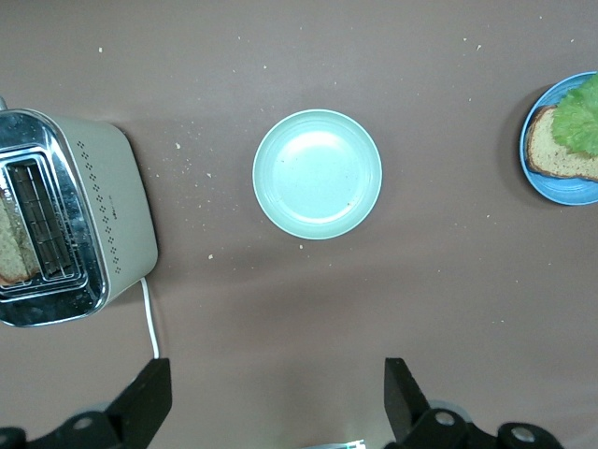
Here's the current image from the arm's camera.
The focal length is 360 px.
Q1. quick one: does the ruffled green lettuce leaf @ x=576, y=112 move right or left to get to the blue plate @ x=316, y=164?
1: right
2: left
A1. 2: left

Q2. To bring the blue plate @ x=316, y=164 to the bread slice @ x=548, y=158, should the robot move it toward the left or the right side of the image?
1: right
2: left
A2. 1: right

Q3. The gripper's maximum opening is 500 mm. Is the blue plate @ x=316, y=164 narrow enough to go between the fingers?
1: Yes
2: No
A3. 1: Yes

